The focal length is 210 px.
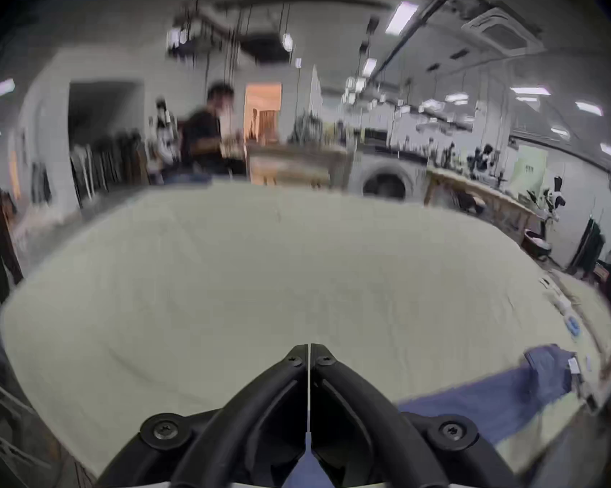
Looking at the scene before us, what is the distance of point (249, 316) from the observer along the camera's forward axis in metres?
0.30

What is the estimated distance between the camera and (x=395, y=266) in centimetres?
45.8

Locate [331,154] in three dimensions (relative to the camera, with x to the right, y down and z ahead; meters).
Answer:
(0.200, -0.691, 1.478)

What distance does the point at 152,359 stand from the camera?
20.2 centimetres

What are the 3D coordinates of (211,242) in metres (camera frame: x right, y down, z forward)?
(-0.223, -0.006, 0.459)

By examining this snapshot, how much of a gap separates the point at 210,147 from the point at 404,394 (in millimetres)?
1761

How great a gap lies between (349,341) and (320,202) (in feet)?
1.91

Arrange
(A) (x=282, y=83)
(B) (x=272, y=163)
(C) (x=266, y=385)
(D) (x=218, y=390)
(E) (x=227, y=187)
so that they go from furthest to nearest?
(A) (x=282, y=83) → (B) (x=272, y=163) → (E) (x=227, y=187) → (D) (x=218, y=390) → (C) (x=266, y=385)

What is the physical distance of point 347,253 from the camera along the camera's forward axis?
0.48 metres

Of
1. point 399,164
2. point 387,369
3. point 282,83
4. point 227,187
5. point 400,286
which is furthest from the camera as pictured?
point 282,83

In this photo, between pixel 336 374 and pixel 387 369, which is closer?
pixel 336 374

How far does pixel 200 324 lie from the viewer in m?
0.27

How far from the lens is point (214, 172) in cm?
139.3

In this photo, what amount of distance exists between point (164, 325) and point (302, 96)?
6.54 metres

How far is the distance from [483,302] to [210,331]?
0.59 m

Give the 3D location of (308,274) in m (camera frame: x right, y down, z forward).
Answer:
(0.006, 0.060, 0.404)

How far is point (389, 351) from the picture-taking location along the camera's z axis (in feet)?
0.89

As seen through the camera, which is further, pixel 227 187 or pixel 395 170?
pixel 395 170

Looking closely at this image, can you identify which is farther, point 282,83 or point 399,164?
point 282,83

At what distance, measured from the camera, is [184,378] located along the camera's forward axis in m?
0.19

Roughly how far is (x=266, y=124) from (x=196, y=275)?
6.49 meters

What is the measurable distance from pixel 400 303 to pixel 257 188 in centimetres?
72.2

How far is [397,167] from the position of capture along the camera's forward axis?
4.492 ft
